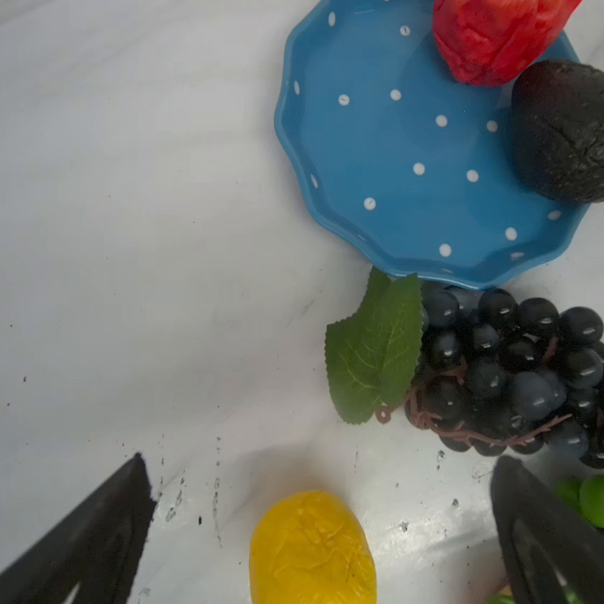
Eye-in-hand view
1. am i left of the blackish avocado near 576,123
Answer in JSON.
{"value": true}
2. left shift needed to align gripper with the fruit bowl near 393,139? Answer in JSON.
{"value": false}
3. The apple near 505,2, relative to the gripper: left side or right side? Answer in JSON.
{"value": "right"}
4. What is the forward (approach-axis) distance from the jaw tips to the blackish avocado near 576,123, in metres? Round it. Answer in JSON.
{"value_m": 0.12}
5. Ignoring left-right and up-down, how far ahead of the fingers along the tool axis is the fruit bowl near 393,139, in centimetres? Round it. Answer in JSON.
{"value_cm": 17}
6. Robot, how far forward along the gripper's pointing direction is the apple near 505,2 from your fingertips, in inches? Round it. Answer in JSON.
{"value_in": 6}
